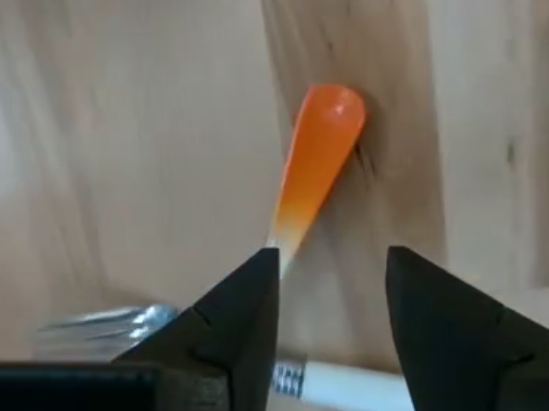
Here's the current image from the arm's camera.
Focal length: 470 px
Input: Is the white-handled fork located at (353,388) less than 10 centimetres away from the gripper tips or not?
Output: Yes
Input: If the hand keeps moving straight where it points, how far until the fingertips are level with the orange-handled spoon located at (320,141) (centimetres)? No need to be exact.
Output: 2 centimetres forward.
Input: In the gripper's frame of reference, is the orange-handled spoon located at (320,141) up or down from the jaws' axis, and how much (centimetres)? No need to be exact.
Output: 3 centimetres up.
